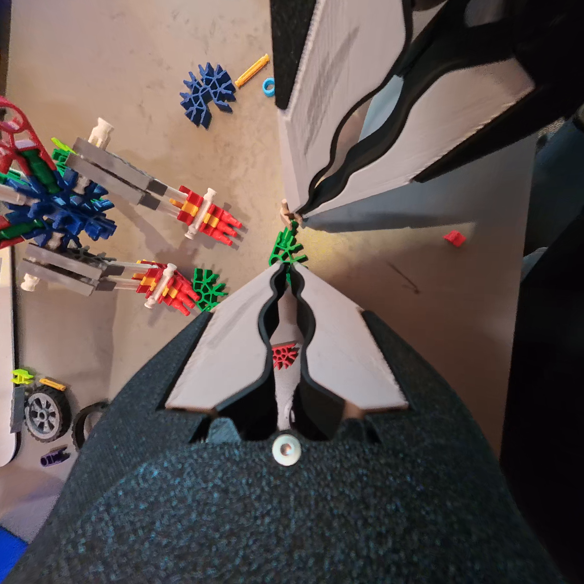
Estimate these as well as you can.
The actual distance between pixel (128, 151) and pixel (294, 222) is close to 0.141 m.
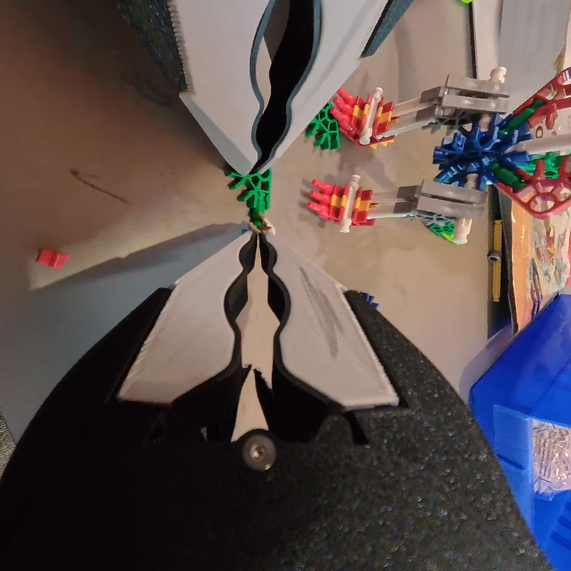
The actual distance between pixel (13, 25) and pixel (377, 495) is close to 0.169 m.
